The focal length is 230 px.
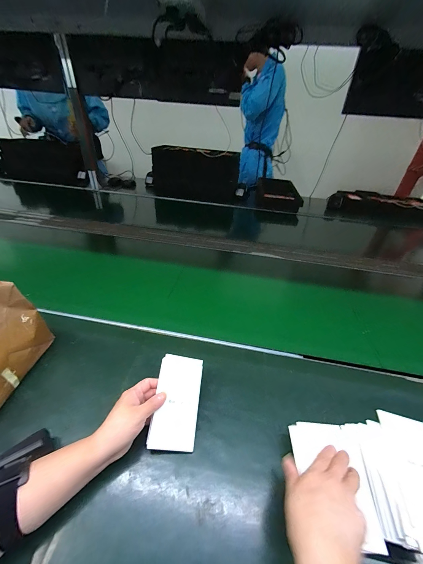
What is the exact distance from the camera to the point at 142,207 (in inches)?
55.99

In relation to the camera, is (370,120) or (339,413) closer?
(339,413)

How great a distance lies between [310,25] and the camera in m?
0.795

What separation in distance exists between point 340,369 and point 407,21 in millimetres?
1101

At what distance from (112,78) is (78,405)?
1268mm

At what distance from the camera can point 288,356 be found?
0.486m

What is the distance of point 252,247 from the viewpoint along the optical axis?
86.4 centimetres

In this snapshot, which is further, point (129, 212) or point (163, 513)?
point (129, 212)

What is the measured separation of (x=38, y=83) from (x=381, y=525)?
5.608 ft

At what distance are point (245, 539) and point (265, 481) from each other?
0.063m

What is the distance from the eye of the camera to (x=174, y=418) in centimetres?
35.2

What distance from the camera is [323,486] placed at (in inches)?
10.05

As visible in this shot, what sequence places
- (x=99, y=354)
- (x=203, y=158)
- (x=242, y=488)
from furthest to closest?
(x=203, y=158)
(x=99, y=354)
(x=242, y=488)

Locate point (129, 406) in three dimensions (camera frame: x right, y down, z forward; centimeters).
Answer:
(-11.5, 17.5, 32.8)

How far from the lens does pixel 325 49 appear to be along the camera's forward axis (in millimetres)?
865

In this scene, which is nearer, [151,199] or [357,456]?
[357,456]

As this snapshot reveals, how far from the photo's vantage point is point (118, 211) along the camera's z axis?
1.503m

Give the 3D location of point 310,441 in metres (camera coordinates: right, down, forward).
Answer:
(0.141, 0.228, 0.333)

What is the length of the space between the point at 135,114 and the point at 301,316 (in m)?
1.226

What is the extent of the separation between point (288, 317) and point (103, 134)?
1691mm

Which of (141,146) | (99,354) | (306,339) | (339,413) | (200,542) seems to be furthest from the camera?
(141,146)

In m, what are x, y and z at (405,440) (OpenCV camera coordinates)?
(0.262, 0.214, 0.315)

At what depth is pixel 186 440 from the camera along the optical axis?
34.2cm
